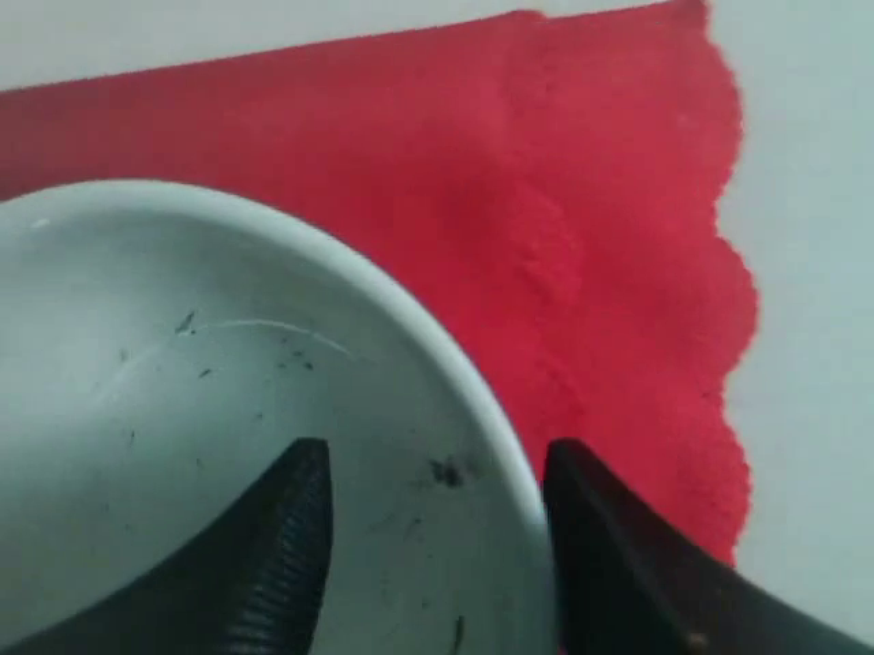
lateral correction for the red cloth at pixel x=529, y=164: right
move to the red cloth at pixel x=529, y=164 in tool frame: 0.7 inches right, 2.0 inches up, 1.6 inches forward
